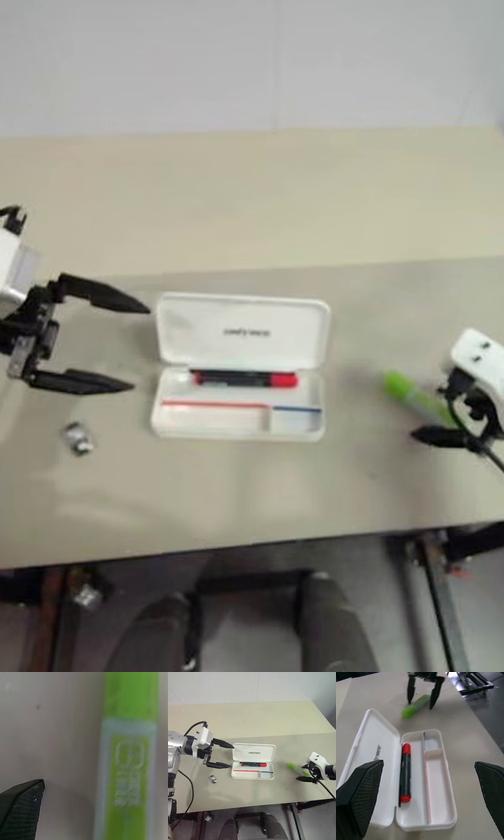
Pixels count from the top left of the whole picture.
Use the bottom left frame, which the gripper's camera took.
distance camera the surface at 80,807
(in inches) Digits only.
4.0
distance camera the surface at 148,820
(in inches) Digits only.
3.4
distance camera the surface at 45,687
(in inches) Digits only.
4.4
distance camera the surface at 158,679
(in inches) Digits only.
4.1
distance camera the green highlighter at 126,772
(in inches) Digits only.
3.4
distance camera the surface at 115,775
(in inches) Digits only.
3.4
